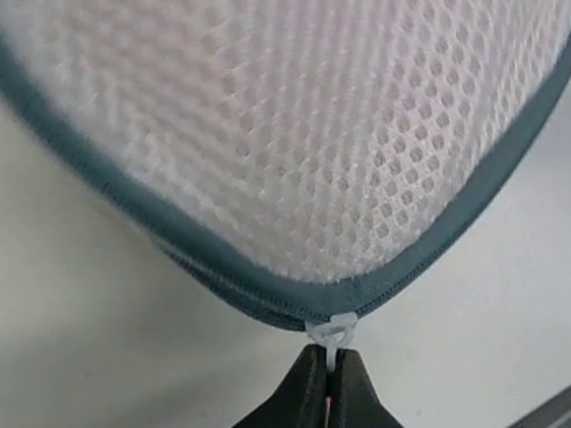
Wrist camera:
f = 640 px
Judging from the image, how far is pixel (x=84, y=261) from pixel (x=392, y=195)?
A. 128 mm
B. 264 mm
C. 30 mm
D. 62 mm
A
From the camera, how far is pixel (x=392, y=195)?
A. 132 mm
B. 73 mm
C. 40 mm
A
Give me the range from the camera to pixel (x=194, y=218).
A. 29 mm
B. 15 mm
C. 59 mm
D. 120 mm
D
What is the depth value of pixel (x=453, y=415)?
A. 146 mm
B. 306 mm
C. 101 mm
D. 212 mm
B
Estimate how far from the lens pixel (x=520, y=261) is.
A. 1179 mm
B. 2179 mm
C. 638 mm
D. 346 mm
D
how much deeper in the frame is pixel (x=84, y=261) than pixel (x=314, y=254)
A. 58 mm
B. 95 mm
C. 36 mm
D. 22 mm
B
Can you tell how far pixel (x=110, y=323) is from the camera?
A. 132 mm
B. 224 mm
B
